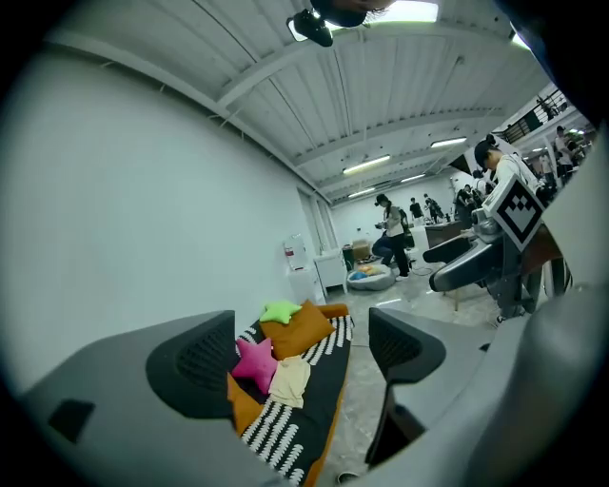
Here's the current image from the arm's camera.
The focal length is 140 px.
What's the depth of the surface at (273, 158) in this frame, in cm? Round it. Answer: 293
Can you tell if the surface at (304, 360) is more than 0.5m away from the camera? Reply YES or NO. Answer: YES
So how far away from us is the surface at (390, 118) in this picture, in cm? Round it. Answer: 232
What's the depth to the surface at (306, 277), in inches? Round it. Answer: 77
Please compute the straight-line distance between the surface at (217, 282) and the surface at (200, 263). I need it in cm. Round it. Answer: 19
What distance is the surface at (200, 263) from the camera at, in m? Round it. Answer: 0.90
